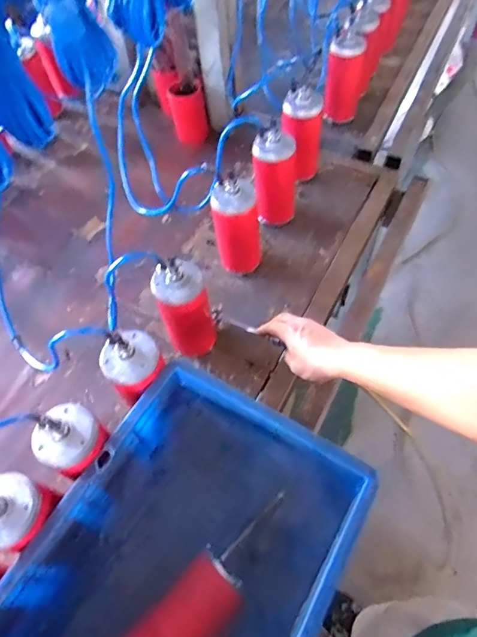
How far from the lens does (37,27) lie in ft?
3.118

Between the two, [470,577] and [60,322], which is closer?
[60,322]

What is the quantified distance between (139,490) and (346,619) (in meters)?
0.879

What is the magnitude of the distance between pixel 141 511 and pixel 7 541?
153 mm

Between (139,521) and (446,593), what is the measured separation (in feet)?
3.226

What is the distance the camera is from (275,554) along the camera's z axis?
51.9 centimetres

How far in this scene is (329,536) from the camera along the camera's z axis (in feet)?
1.703

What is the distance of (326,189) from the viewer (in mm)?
925

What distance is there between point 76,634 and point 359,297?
686 mm

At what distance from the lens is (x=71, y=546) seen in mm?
513

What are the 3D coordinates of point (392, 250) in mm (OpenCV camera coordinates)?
(302, -133, 848)

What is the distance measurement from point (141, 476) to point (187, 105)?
765mm

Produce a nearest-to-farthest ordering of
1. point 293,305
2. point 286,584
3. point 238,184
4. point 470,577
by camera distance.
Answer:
1. point 286,584
2. point 238,184
3. point 293,305
4. point 470,577

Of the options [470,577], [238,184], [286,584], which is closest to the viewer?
[286,584]

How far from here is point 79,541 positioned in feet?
1.696

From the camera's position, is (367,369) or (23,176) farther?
(23,176)

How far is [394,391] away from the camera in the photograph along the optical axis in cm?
49.1

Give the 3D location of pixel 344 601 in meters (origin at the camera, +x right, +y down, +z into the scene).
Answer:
(0.281, 0.752, 1.154)

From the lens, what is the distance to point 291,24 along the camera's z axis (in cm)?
107.3

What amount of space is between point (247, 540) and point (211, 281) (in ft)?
1.480

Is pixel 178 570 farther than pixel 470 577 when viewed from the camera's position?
No

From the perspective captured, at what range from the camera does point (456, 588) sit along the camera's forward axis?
1117 millimetres

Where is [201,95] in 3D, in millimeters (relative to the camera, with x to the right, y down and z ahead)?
(-81, -491, 955)
